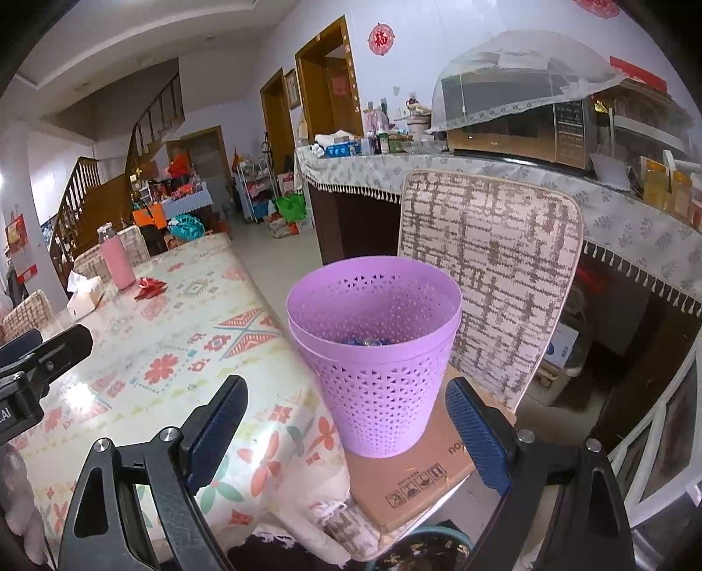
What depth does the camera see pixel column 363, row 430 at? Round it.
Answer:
32 cm
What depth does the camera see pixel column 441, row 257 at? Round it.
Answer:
55 cm
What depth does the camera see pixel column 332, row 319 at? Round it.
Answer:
41 cm
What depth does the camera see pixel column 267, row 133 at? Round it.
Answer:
336 cm
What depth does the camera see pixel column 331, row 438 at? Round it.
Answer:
26 cm
